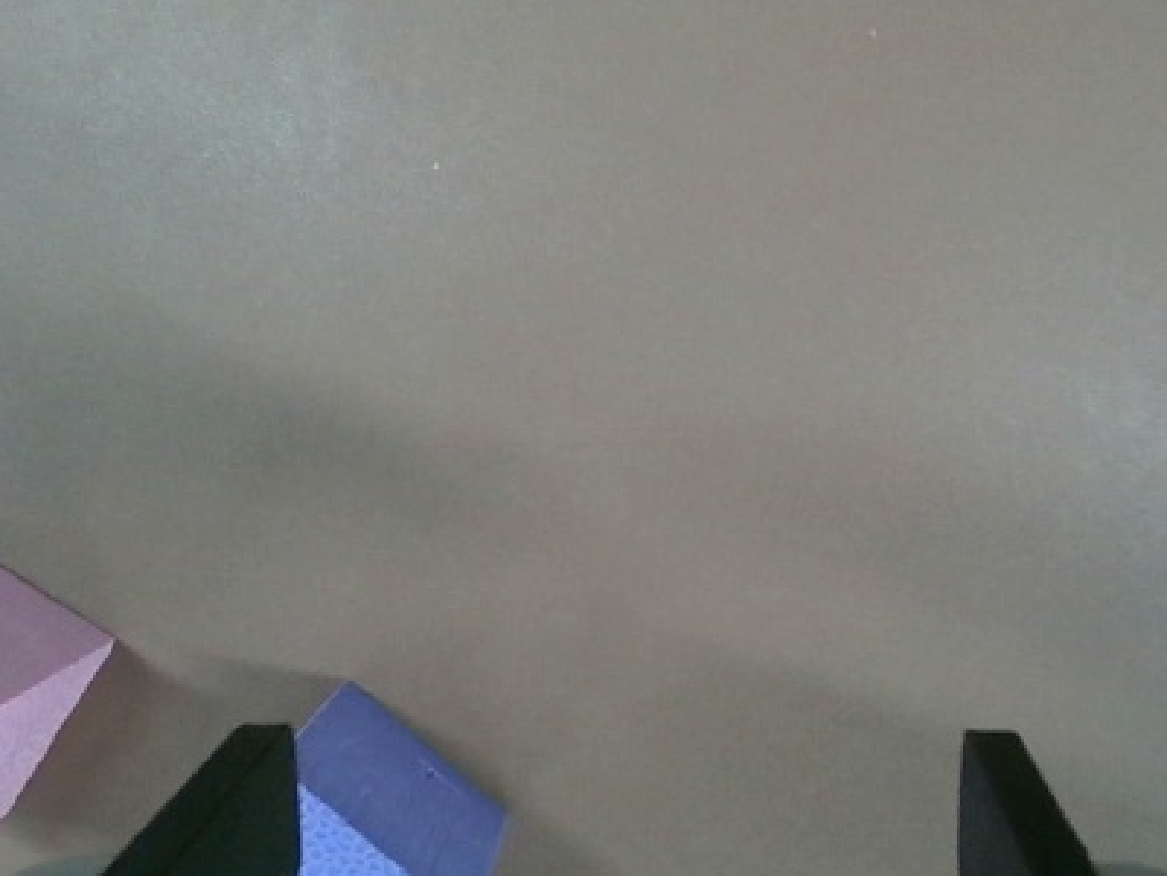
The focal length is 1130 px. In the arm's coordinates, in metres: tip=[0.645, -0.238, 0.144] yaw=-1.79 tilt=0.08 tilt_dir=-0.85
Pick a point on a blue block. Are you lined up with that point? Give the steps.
Blue block: at (403, 842)
Where the gripper would land: (638, 580)
Offset right in the picture ~ -0.056 m
Offset up in the picture ~ -0.050 m
Picture right, in the arm's axes = (cos(yaw), sin(yaw)) = (cos(-1.79), sin(-1.79)) = (-0.217, -0.976)
Picture up, in the arm's axes = (-sin(yaw), cos(yaw)) = (0.976, -0.217)
Move = offset right * picture right + offset up * picture up = -0.056 * (-0.217, -0.976) + (-0.050) * (0.976, -0.217) = (-0.037, 0.066) m
New position = tip + move = (0.645, -0.238) + (-0.037, 0.066) = (0.608, -0.172) m
Length of the move = sqrt((-0.037)**2 + 0.066**2) = 0.076 m
Lined up (within 0.02 m)? 0.076 >= 0.02, so no
